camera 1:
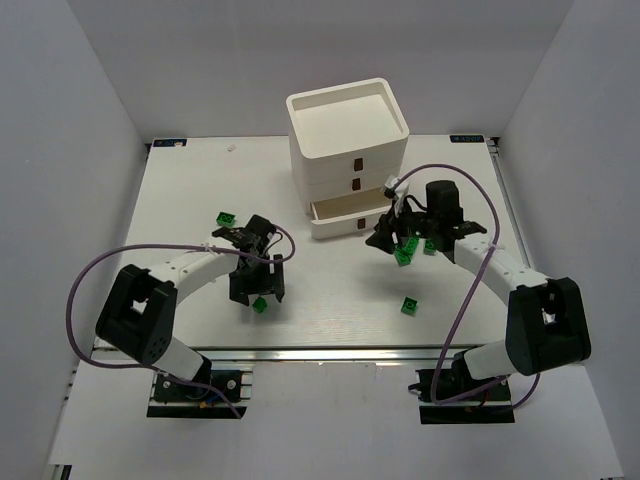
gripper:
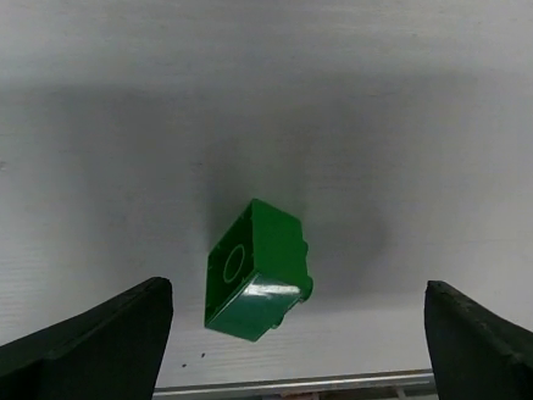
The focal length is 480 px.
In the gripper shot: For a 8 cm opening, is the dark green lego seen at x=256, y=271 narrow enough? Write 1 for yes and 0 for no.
1
